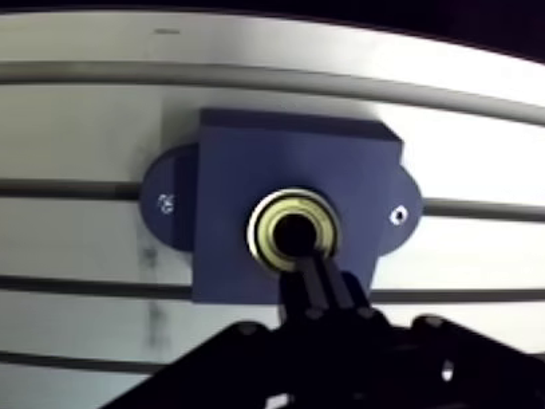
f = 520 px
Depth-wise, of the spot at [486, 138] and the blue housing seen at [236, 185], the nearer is the blue housing seen at [236, 185].
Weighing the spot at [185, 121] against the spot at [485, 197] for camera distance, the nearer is the spot at [185, 121].
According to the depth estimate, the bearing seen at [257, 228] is 0.188 m from the camera.
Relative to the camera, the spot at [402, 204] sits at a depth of 0.214 m.
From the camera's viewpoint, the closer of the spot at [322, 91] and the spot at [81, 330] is the spot at [322, 91].
